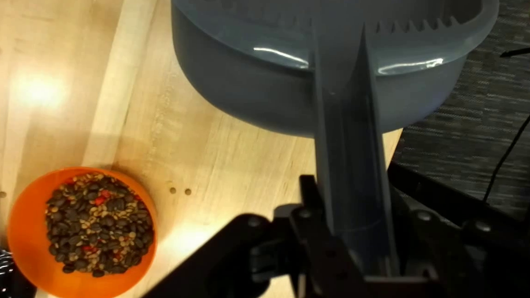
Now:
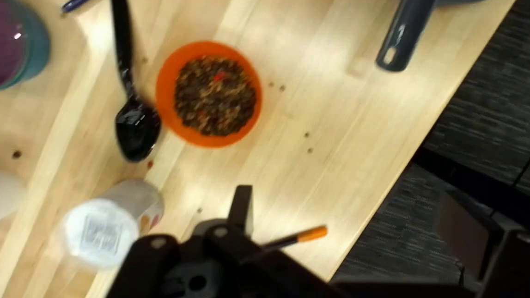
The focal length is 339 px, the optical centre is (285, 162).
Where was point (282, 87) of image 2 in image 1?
[187, 190]
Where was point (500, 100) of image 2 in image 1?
[451, 95]
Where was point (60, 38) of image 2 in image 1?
out of view
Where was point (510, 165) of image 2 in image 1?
[475, 156]
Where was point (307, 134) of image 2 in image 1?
hidden
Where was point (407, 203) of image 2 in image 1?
hidden
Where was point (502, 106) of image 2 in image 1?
[455, 101]
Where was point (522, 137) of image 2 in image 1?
[480, 127]
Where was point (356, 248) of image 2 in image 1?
hidden
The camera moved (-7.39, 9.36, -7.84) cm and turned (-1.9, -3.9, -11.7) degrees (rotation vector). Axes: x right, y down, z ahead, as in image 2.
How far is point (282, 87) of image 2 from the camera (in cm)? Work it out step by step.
In image 1: (187, 190)
Lens distortion: small
With the camera's turn undone = (187, 190) rotated by (1.9, 3.9, 11.7) degrees = (209, 161)
Shift in y = 161 - 87 = 74 px
Pixels from centre = 161 - 162 = -1 px
Depth = (focal length * move down - pixels from centre * move ahead) / shift = (339 * 9.36 - (-1) * (-7.84)) / 74 = (3173.04 - 7.84) / 74 = 3165.2 / 74 = 42.8 cm
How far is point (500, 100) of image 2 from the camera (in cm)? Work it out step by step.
In image 1: (451, 95)
Lens distortion: small
With the camera's turn undone = (451, 95) rotated by (1.9, 3.9, 11.7) degrees = (493, 120)
Shift in y = 120 - 100 = 20 px
Pixels from centre = 120 - 162 = -42 px
Depth = (focal length * move down - pixels from centre * move ahead) / shift = (339 * 9.36 - (-42) * (-7.84)) / 20 = (3173.04 - 329.28) / 20 = 2843.76 / 20 = 142.2 cm
